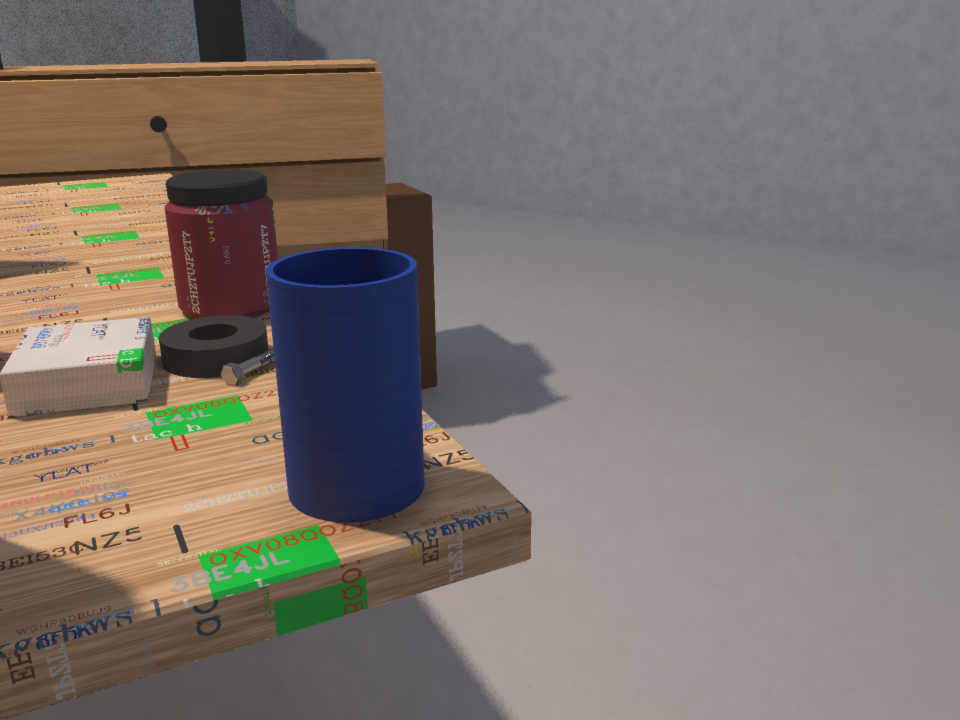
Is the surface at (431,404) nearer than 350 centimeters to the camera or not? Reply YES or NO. YES
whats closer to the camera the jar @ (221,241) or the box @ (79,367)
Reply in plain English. The box is closer.
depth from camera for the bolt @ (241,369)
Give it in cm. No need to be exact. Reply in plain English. Looks like 56 centimeters.
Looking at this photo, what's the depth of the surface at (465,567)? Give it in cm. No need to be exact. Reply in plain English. Depth: 41 centimeters.
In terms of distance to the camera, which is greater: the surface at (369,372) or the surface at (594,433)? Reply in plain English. My answer is the surface at (594,433).
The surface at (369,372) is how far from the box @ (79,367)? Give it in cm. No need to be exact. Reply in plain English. They're about 23 centimeters apart.
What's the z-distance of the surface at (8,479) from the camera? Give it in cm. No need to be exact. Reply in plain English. 45 centimeters or so.
